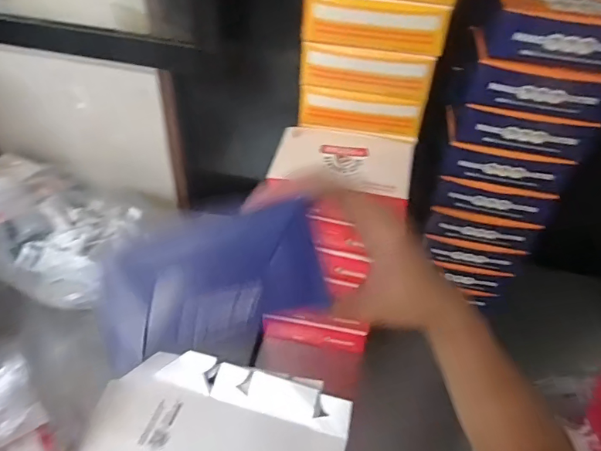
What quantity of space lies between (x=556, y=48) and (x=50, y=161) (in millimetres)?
1027

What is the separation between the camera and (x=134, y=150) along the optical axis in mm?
989

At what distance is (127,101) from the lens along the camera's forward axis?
91.1 centimetres

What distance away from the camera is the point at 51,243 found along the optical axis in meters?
0.913

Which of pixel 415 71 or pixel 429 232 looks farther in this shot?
pixel 429 232

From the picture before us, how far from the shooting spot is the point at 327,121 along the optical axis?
0.655 metres

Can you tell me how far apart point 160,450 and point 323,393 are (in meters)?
0.255

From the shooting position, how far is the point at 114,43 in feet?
2.705

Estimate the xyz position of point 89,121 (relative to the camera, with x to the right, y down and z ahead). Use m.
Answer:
(-0.446, -0.222, 0.969)

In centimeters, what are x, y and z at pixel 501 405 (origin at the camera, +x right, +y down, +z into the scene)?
(15.5, 13.7, 36.0)

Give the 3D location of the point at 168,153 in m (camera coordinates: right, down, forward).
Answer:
(-0.279, -0.155, 0.971)

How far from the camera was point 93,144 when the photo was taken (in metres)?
1.009

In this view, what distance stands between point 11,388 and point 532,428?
0.557 metres

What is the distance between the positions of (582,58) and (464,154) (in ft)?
0.616

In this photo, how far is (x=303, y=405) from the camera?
2.376ft

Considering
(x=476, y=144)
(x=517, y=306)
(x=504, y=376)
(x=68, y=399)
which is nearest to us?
(x=504, y=376)

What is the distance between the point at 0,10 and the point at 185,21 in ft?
1.143

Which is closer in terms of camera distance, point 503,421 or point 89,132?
point 503,421

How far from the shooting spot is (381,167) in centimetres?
59.2

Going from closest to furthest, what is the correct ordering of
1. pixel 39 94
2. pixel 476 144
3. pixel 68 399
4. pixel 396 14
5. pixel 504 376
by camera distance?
pixel 504 376 → pixel 396 14 → pixel 476 144 → pixel 68 399 → pixel 39 94

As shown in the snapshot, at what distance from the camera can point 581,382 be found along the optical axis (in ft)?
2.512

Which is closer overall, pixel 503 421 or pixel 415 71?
pixel 503 421

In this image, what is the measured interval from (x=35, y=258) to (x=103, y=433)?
40.6 cm
